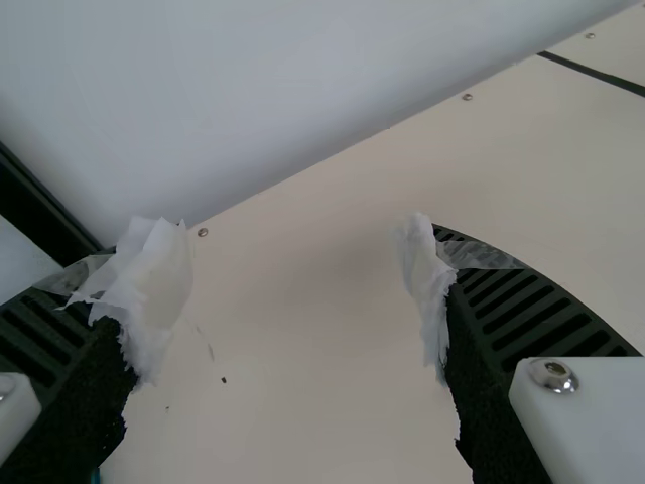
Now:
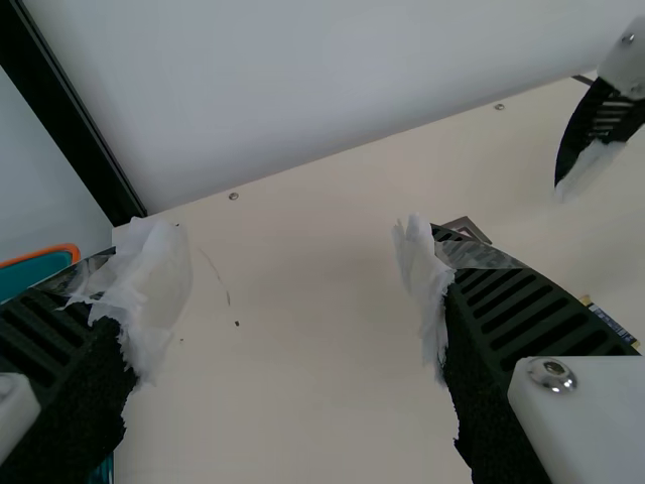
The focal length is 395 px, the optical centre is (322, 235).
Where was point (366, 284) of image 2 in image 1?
[349, 315]
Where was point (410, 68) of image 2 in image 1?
[370, 66]
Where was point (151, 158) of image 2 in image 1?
[104, 199]
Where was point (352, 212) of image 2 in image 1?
[326, 233]
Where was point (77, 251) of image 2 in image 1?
hidden
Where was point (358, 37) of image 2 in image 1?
[310, 42]
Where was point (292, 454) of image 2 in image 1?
out of view
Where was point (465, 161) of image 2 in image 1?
[438, 162]
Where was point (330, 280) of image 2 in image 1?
[311, 315]
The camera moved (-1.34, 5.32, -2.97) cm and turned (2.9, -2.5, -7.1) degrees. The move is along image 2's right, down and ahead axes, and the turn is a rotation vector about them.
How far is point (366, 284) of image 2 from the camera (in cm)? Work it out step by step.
In image 1: (349, 315)
Lens distortion: small
Corrected for the turn = (349, 315) rotated by (-2.9, 2.5, 7.1) degrees = (355, 340)
Parallax in y = 340 - 284 = 56 px
Pixels from centre = 340 - 235 = 105 px
Depth = (focal length · move down - pixels from centre · move ahead) / parallax = (395 · 5.32 - 105 · (-2.97)) / 56 = (2101.4 - (-311.85)) / 56 = 2413.25 / 56 = 43.1 cm
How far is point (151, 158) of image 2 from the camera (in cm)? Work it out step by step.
In image 1: (104, 199)
Lens distortion: small
Corrected for the turn = (104, 199) rotated by (-2.9, 2.5, 7.1) degrees = (132, 195)
Parallax in y = 195 - 158 = 37 px
Pixels from centre = 195 - 235 = -40 px
Depth = (focal length · move down - pixels from centre · move ahead) / parallax = (395 · 5.32 - (-40) · (-2.97)) / 37 = (2101.4 - 118.8) / 37 = 1982.6 / 37 = 53.6 cm
